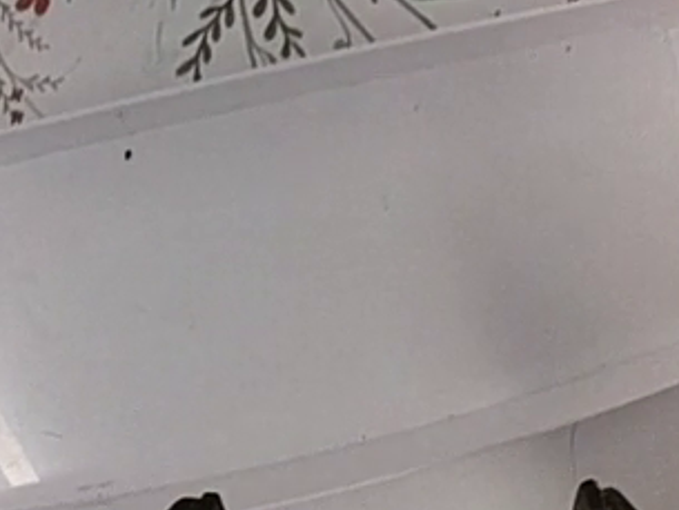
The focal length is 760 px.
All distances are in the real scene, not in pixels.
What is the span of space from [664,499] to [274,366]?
12.7 centimetres

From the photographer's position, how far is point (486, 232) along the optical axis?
209 millimetres

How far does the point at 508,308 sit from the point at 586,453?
51 millimetres

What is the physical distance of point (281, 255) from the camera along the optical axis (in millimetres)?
206

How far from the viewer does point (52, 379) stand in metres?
0.202

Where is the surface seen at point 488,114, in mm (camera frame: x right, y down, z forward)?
(42, -39, 208)

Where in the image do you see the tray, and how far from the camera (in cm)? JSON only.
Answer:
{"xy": [341, 259], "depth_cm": 20.7}

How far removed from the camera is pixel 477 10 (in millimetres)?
210

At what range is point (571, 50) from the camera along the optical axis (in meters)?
0.210

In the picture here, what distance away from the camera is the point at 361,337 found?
0.681ft

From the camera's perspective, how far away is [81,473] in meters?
0.203

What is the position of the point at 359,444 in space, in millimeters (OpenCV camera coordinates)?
(5, 53, 208)

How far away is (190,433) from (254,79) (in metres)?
0.098

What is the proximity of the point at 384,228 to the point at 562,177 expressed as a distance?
54mm

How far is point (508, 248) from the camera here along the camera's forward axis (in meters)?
0.210
